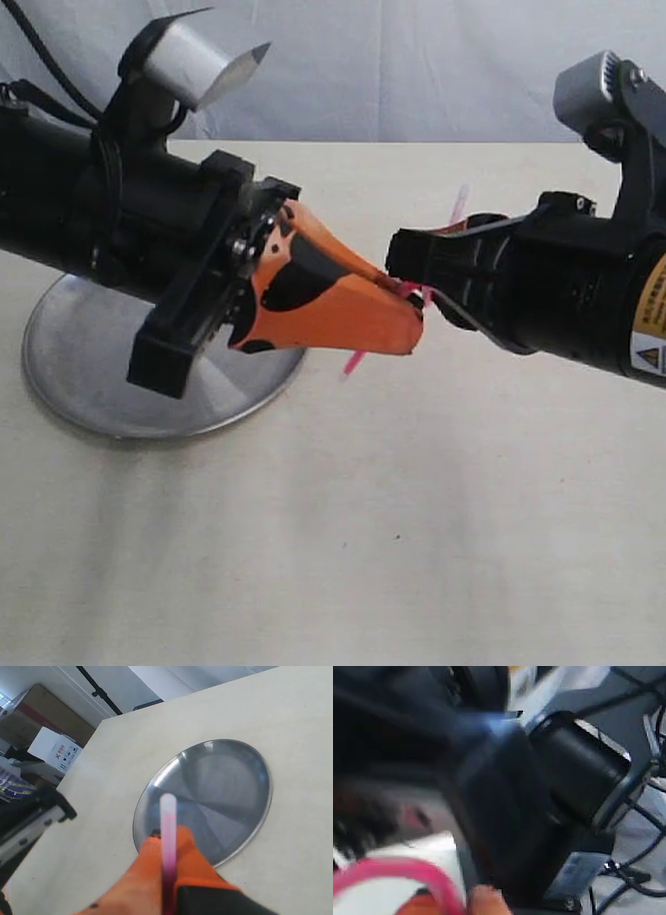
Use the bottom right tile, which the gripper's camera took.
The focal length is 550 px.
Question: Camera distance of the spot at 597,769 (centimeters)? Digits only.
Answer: 38

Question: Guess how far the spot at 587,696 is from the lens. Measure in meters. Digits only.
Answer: 0.39

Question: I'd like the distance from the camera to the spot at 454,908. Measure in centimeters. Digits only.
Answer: 10

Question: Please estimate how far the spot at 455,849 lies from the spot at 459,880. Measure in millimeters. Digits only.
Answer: 33

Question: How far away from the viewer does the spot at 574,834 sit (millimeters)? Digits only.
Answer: 400

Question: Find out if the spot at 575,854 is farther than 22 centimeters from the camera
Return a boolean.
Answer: True

